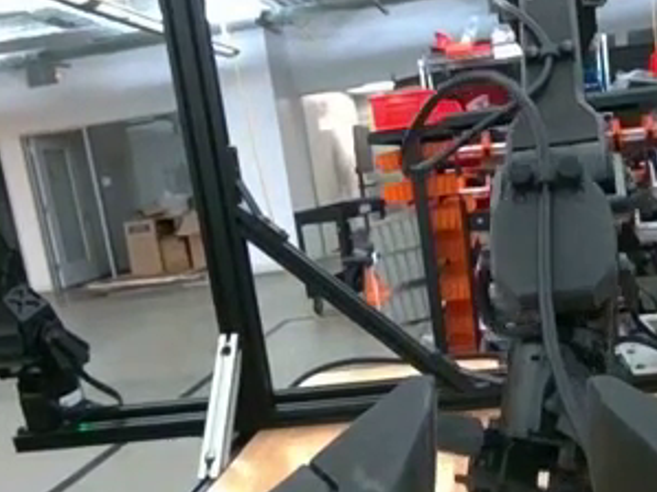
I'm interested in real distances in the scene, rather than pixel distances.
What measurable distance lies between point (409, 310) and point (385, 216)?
1.272 ft

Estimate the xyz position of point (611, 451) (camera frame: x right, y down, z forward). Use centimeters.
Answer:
(3.5, 2.6, 8.3)

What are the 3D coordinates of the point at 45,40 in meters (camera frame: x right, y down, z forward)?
(-2.037, -1.497, 5.631)

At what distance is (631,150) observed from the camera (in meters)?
2.02

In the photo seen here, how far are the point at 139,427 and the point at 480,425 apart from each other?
53.5 cm

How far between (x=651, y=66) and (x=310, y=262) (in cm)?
193.3

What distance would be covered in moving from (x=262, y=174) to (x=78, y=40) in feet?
5.47

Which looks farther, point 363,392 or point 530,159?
point 363,392

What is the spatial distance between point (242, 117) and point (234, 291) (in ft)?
16.00

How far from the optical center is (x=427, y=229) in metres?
2.58

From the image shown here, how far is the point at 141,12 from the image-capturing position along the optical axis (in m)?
5.46

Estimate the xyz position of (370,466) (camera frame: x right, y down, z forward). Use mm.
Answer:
(5, 23, 73)

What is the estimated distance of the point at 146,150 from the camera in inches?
222.34

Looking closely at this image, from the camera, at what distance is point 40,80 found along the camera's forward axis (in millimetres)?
5700

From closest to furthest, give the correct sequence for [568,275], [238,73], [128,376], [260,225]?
[568,275]
[260,225]
[128,376]
[238,73]

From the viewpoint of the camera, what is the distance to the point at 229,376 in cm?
72.7

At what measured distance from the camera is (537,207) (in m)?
0.33

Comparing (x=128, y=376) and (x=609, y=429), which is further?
(x=128, y=376)

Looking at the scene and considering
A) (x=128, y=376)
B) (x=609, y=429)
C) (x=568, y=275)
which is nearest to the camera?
(x=609, y=429)

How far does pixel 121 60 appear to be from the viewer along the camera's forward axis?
5623mm

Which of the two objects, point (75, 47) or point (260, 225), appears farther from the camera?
point (75, 47)

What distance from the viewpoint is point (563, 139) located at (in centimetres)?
36.8

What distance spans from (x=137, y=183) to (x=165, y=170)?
240 millimetres
